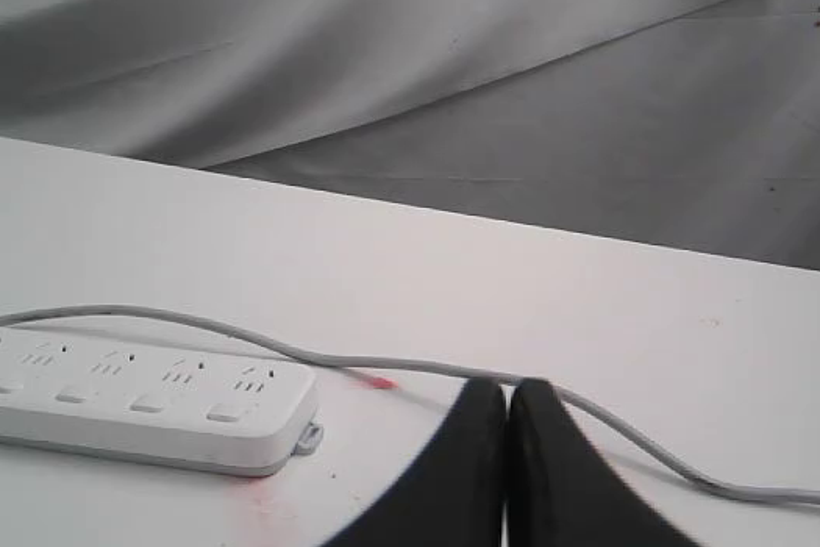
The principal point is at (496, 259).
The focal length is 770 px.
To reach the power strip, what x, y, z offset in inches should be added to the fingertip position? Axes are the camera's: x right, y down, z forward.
-8.5, 1.6, 11.6
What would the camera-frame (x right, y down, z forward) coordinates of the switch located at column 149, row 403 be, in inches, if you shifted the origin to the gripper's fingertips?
-7.3, 1.7, 11.5
